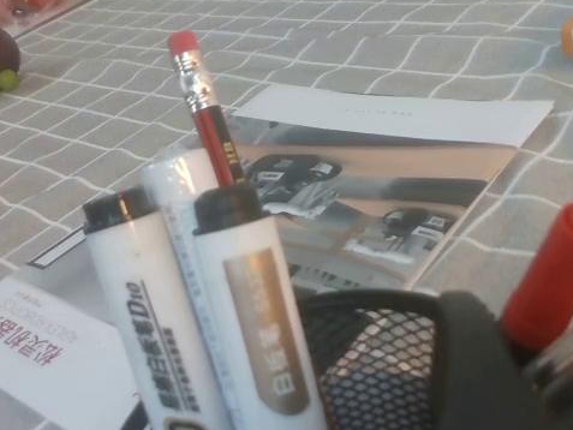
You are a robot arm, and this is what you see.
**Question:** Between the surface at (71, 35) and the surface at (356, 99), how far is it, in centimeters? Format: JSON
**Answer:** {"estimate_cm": 44.1}

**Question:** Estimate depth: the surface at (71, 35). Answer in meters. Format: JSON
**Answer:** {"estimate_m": 0.796}

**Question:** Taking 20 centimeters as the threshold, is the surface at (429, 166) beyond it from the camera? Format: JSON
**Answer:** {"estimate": true}

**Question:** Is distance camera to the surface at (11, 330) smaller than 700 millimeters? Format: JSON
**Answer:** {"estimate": true}

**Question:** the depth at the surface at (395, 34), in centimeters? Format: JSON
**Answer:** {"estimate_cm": 55.8}

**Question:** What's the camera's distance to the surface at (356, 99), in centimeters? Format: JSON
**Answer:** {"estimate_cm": 47.9}

